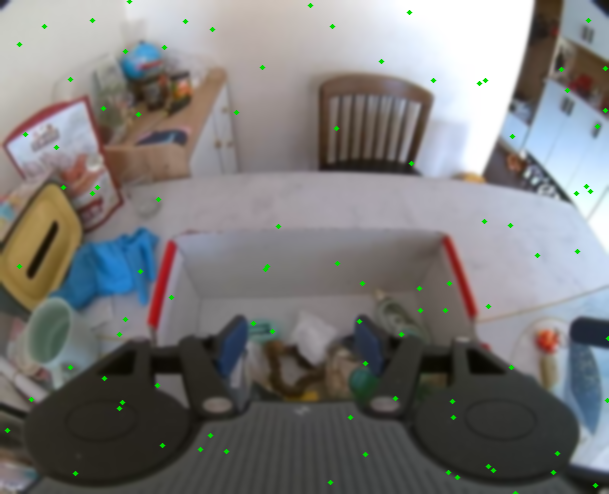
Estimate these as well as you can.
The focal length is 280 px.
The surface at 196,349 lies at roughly 8.8 cm from the camera.
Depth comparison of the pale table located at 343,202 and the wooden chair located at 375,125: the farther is the wooden chair.
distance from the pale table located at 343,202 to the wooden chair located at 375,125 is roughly 75.4 cm
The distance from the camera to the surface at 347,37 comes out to 80.1 cm.
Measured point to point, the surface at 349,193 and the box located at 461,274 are 27.3 cm apart.
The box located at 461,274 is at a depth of 24.1 cm.
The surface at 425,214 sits 45.0 cm from the camera.
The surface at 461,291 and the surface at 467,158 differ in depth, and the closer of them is the surface at 461,291.
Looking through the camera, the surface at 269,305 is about 33.8 cm away.
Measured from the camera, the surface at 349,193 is 47.5 cm away.
